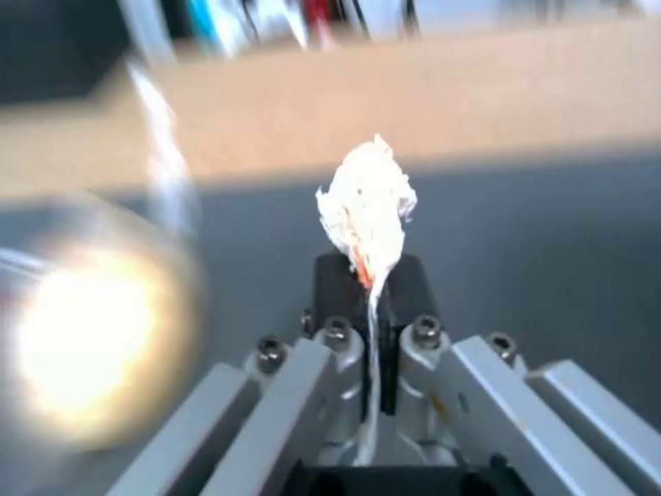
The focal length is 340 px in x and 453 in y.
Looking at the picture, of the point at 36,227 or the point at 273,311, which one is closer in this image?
the point at 273,311

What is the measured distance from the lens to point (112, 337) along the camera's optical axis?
0.516ft

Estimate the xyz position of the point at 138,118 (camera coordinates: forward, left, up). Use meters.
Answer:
(0.424, 0.246, 0.123)

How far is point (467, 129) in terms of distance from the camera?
1.140ft

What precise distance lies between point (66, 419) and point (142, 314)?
1.89 inches

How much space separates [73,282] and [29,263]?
0.15 meters

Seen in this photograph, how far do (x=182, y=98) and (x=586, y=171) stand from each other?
463 mm

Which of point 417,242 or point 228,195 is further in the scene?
point 228,195

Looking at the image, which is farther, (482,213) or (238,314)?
(482,213)

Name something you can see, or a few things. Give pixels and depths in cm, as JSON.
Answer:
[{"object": "crumpled tissue", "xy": [367, 207], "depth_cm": 12.8}]

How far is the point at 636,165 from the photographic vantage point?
0.29 m

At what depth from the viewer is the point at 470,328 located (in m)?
0.20

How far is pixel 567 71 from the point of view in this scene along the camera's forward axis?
42.1 cm

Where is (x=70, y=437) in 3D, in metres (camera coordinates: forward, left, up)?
(0.157, 0.123, -0.067)

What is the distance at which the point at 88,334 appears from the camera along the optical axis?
157 millimetres

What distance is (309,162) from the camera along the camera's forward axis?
0.33 meters

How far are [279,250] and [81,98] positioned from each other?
1.055ft

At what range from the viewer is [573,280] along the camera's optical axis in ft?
0.72
